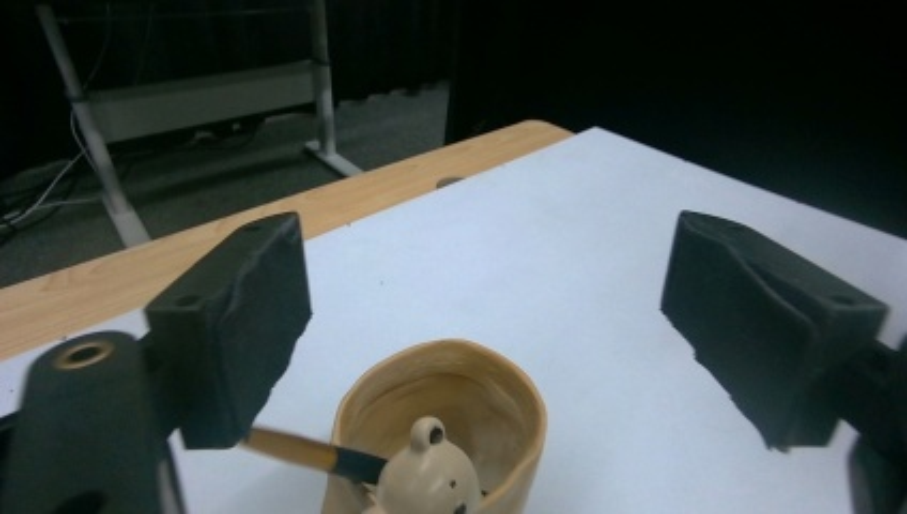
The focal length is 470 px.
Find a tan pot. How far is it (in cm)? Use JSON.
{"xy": [448, 380], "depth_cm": 19.9}
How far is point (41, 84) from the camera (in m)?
1.553
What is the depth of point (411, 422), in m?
0.201
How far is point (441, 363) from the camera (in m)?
0.192
